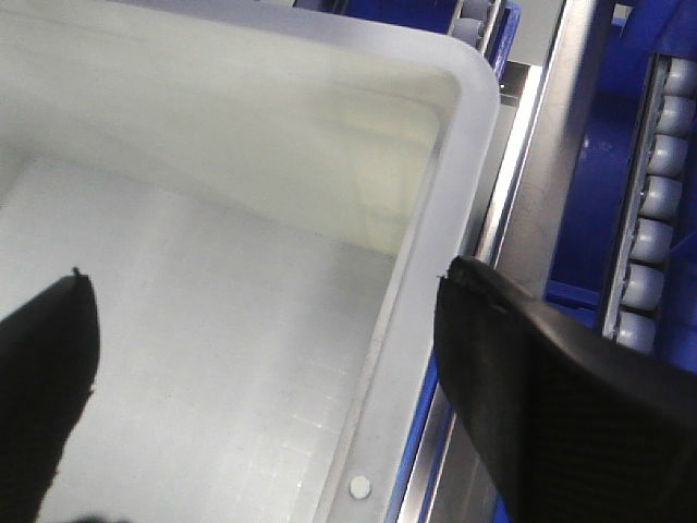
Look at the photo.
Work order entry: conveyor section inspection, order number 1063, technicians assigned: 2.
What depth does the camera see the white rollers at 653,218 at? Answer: 420 millimetres
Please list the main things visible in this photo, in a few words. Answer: White bin, black gripper fingers, rollers, metal rails, blue surfaces
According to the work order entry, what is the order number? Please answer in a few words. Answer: 1063
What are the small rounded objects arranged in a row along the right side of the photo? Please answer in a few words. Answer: Grey-white rollers
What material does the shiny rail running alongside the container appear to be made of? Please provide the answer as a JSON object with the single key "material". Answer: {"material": "metal"}
